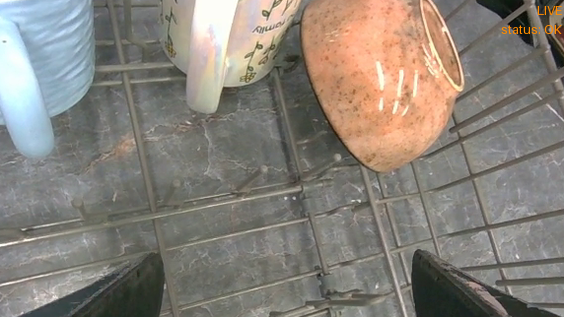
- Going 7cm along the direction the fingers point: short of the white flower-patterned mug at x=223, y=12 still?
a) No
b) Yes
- b
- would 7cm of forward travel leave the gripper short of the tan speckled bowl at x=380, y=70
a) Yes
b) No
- a
